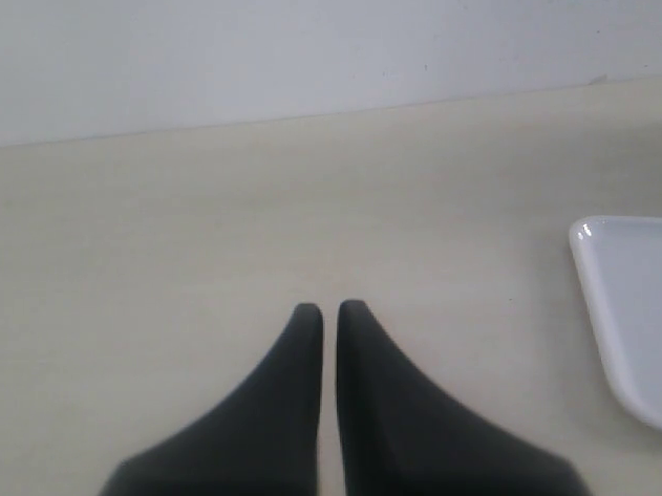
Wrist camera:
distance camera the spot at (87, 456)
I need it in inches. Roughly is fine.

about 12 inches

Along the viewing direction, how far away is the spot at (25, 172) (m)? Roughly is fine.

about 0.62 meters

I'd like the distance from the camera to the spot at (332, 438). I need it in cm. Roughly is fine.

about 31 centimeters

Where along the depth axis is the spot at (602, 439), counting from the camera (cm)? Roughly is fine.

about 29 centimeters

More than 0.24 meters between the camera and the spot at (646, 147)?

yes

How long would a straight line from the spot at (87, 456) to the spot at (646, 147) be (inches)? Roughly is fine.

about 22 inches

